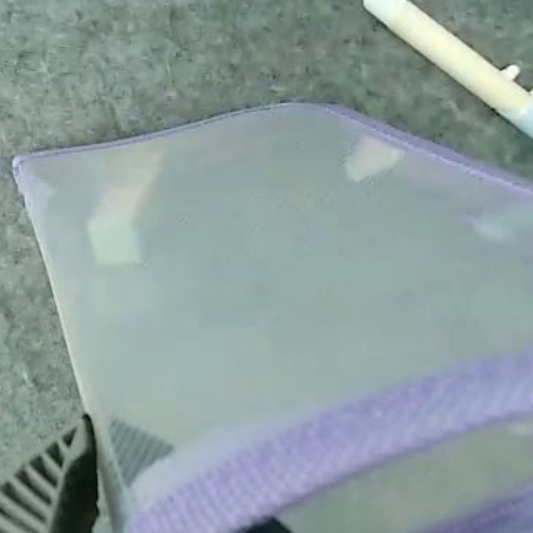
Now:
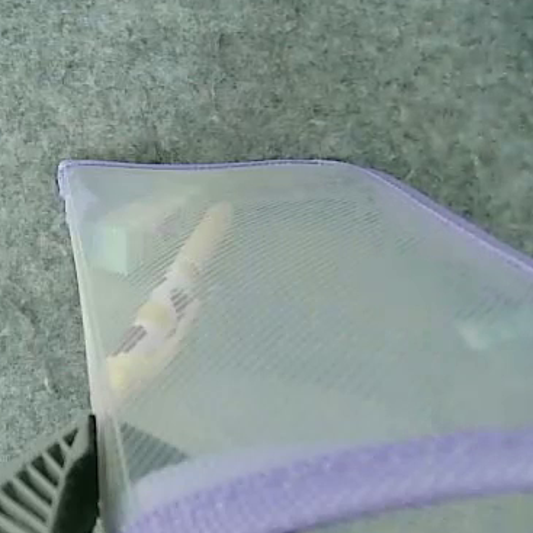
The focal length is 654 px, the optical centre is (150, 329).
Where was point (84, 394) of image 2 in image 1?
[65, 385]
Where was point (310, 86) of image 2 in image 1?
[266, 52]
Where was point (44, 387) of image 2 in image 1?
[24, 381]
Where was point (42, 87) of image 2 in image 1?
out of view
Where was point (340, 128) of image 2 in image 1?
[301, 92]
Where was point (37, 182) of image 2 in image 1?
out of view
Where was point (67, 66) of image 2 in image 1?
[19, 55]
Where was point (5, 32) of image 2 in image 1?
out of view
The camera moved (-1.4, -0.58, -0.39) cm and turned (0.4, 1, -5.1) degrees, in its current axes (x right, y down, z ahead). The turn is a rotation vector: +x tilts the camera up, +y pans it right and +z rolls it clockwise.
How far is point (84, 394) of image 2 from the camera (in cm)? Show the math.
Match in image 1: (65, 385)
Lens distortion: small
Corrected for the turn = (65, 385) rotated by (-0.4, -1, 5.1) degrees = (48, 381)
Shift in x = 48 − 84 = -36 px
Pixels from centre = 48 − 150 = -102 px
Depth = (focal length × move right − pixels from centre × move ahead) / shift = (654 × (-1.4) − (-102) × (-0.39)) / (-36) = (-915.6 − 39.78) / (-36) = -955.38 / (-36) = 26.5 cm
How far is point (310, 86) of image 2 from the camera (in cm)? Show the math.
Match in image 1: (266, 52)
Lens distortion: small
Corrected for the turn = (266, 52) rotated by (-0.4, -1, 5.1) degrees = (278, 69)
Shift in x = 278 − 310 = -32 px
Pixels from centre = 278 − 150 = 128 px
Depth = (focal length × move right − pixels from centre × move ahead) / shift = (654 × (-1.4) − 128 × (-0.39)) / (-32) = (-915.6 − (-49.92)) / (-32) = -865.68 / (-32) = 27.1 cm
